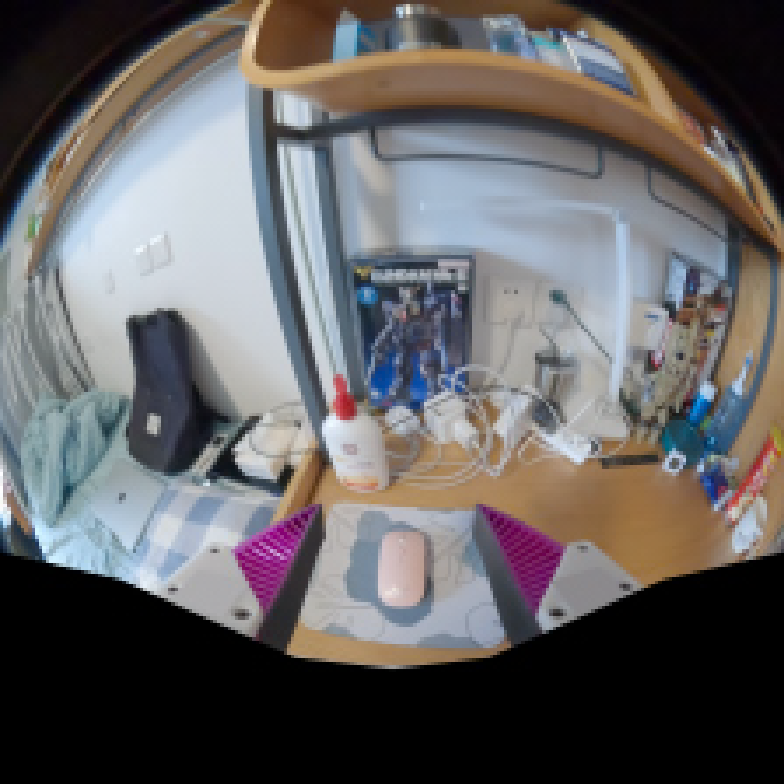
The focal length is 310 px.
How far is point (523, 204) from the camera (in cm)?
40.6
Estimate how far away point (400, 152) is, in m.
0.389
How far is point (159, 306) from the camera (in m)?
0.673
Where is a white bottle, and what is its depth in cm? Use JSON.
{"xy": [351, 439], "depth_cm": 39.6}
